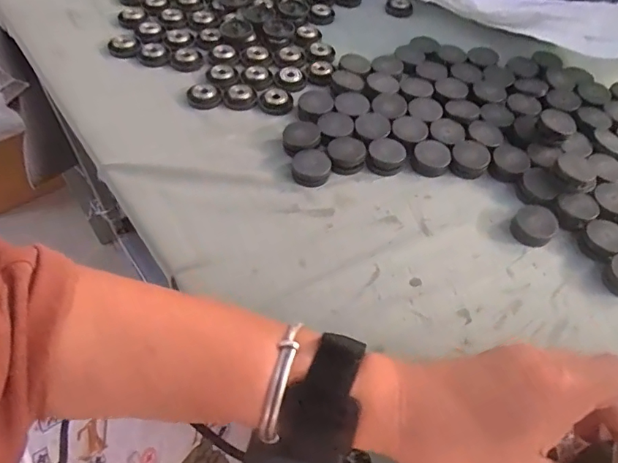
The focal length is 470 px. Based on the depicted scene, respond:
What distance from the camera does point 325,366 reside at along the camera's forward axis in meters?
0.22

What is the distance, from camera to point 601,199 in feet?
1.27

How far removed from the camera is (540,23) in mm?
525

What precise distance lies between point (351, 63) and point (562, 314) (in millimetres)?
316

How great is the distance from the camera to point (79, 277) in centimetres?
22.4

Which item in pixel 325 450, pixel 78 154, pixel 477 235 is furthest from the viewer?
pixel 78 154

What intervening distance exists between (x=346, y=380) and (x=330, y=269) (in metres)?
0.14

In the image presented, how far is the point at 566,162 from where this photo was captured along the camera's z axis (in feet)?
1.28

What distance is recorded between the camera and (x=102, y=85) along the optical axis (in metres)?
0.47

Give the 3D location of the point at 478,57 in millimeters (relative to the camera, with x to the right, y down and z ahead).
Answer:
(183, -187, 509)

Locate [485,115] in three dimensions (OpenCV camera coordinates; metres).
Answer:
(0.170, -0.112, 0.454)

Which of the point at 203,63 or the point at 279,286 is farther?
the point at 203,63

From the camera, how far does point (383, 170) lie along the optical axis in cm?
41.6

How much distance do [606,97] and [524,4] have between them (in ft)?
0.46

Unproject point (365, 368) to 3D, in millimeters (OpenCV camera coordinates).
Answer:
(27, 65, 220)

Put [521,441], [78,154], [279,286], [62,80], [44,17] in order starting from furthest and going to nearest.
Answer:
[78,154]
[44,17]
[62,80]
[279,286]
[521,441]

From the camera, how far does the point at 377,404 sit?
8.26 inches

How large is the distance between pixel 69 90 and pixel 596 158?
1.603ft

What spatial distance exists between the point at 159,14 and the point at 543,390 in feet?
1.76

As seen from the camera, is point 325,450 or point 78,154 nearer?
point 325,450

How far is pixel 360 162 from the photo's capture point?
410 mm

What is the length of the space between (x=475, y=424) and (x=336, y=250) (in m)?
0.19

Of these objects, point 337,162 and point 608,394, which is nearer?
point 608,394
